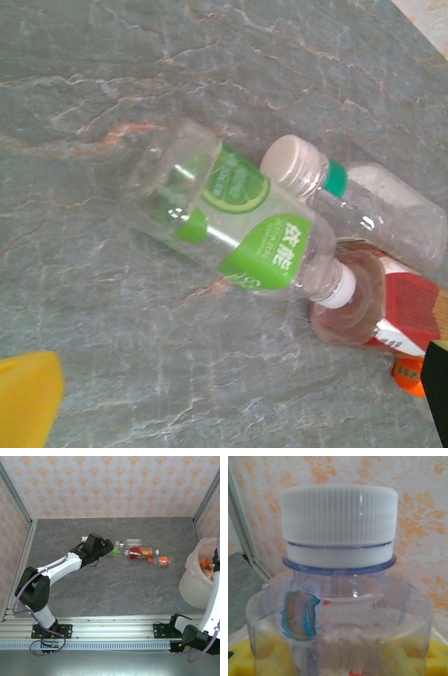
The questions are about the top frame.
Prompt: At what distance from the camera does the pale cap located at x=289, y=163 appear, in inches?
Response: 9.0

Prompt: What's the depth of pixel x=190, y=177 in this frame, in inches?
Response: 6.9

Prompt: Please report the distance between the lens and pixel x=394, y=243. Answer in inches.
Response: 10.2

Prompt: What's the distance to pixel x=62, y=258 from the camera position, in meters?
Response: 0.193

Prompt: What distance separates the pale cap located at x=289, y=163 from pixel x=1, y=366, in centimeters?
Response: 18.4

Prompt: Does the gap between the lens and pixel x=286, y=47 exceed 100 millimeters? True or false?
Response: True.

